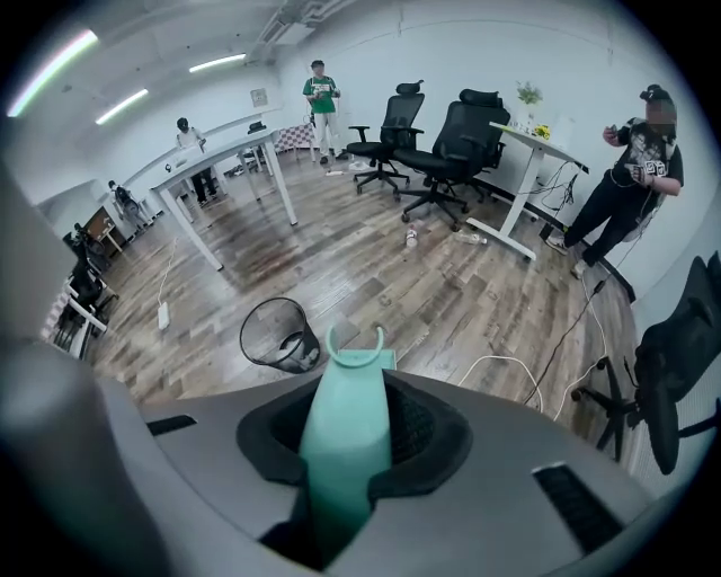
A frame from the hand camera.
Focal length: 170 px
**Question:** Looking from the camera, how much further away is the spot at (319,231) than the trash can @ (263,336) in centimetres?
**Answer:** 61.6 cm.

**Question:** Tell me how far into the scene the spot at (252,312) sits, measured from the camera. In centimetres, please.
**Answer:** 55.1 cm.

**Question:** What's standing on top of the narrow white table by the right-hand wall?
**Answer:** A green plant and something yellow are on top of that table.

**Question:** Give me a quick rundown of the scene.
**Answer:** It's an office-like room with wood-look flooring, white walls and strip lights on the ceiling. There are white tables, black office chairs and a few people standing around. Cables and a couple of bottles are lying on the floor.

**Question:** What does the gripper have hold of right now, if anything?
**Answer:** It's holding a smooth teal-green object with a ring-like loop at its far end.

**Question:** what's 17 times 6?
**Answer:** 17 times 6 is 102.

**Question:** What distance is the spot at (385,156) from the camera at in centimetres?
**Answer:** 140.3 cm.

